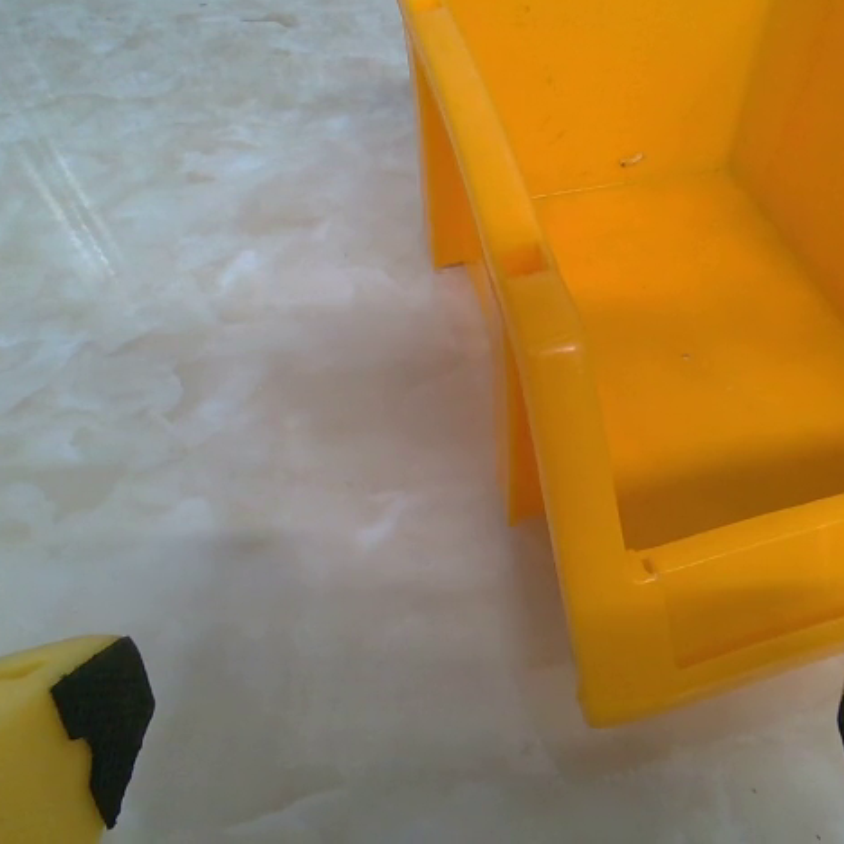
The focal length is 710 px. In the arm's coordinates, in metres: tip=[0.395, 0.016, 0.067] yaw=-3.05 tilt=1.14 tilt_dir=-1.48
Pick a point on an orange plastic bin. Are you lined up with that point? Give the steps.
Orange plastic bin: pixel (754, 213)
Going straight down, the gripper lands at: (486, 774)
Offset right in the image ≈ 0.088 m
Offset up in the image ≈ 0.168 m
Image right, in the arm's axes = (cos(yaw), sin(yaw)) = (cos(-3.05), sin(-3.05)) = (-0.996, -0.091)
Image up, in the arm's axes = (-sin(yaw), cos(yaw)) = (0.091, -0.996)
Move = offset right * image right + offset up * image up = 0.088 * (-0.996, -0.091) + 0.168 * (0.091, -0.996) = (-0.072, -0.175) m
Target = tip + move = (0.395, 0.016) + (-0.072, -0.175) = (0.323, -0.159) m
Distance to move = sqrt((-0.072)^2 + (-0.175)^2) = 0.189 m
Lined up (within 0.02 m)? 0.189 >= 0.02, so no
